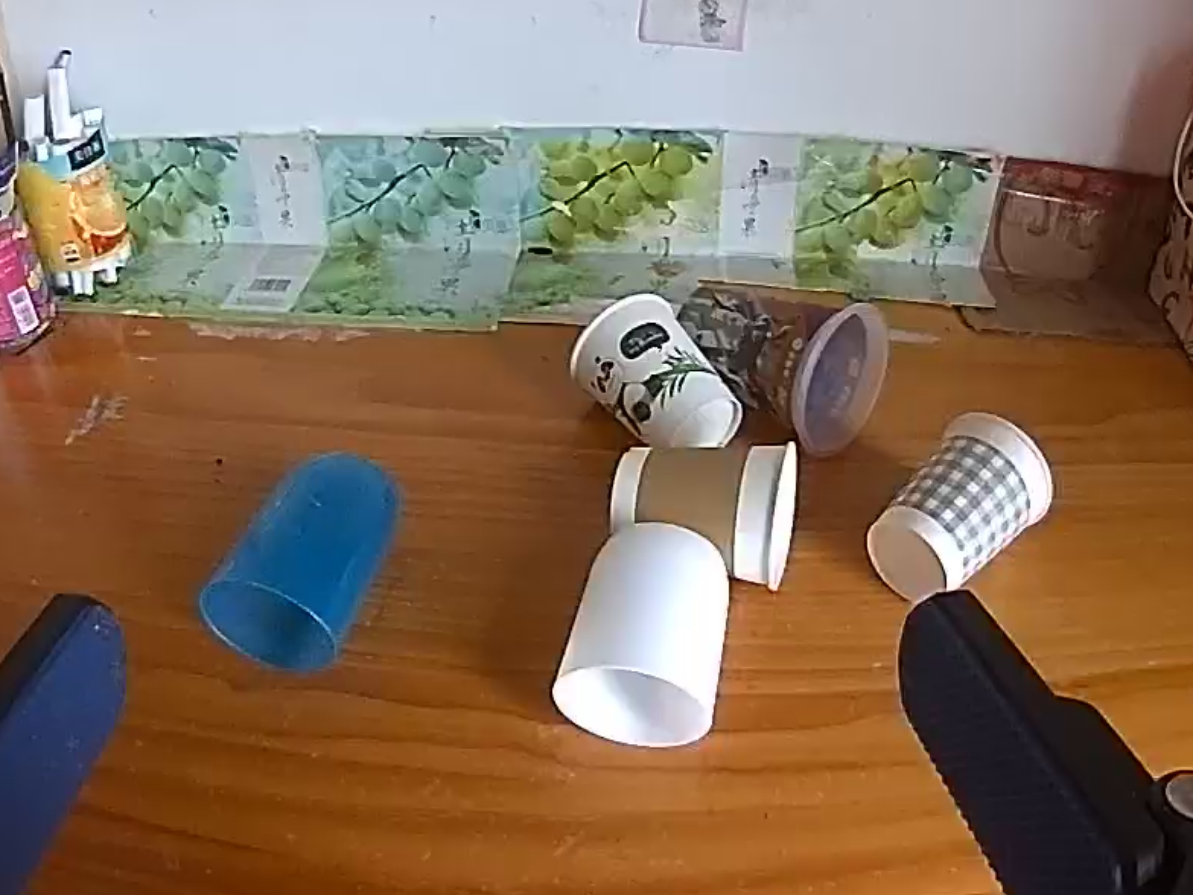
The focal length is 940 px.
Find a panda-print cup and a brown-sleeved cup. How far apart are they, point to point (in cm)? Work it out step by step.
Panda-print cup: at (653, 370), depth ≈ 50.5 cm
Brown-sleeved cup: at (711, 507), depth ≈ 41.9 cm
Offset in the image plane ≈ 6.2 cm
Depth offset = 50.5 − 41.9 = 8.6 cm
Distance = √(offset in the image plane² + depth offset²) = √(6.2² + 8.6²) = 10.6 cm
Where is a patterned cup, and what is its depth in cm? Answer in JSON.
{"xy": [795, 363], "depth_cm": 48.7}
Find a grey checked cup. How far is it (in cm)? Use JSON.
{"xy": [962, 504], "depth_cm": 40.3}
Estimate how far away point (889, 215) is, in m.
0.66
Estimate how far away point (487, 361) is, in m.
0.61
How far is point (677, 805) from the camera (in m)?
0.35
